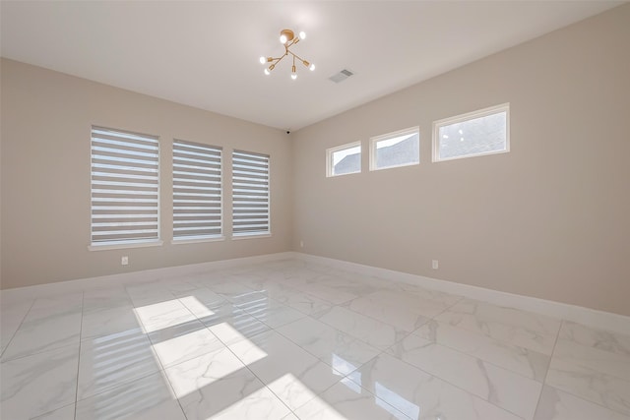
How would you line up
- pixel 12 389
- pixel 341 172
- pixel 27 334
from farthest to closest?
pixel 341 172, pixel 27 334, pixel 12 389

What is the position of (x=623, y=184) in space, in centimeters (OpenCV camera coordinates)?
(296, -25, 242)

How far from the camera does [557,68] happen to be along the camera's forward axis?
275 centimetres

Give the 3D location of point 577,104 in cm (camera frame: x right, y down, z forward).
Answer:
(274, -110, 264)

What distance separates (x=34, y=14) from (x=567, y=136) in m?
5.56

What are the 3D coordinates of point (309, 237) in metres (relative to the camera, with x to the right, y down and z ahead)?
(-0.12, 0.63, 5.74)

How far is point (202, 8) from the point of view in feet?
7.95

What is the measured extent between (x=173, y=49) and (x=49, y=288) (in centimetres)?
354

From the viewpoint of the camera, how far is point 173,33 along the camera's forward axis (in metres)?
2.76

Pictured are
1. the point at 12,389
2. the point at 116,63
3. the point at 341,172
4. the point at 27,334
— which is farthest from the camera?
the point at 341,172

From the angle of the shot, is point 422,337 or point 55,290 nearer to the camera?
point 422,337

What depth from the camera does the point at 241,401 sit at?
1531 millimetres

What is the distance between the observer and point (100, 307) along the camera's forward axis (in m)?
3.00

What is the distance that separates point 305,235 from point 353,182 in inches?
70.7

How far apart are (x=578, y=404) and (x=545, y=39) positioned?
11.4 feet

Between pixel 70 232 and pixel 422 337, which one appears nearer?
pixel 422 337

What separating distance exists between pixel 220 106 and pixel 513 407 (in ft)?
17.4

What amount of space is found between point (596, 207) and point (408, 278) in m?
2.26

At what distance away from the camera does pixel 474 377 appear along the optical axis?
1762mm

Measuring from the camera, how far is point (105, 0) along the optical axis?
2316 mm

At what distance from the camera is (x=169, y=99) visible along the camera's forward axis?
4371 mm

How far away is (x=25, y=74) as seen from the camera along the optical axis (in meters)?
3.28

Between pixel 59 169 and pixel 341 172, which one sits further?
pixel 341 172
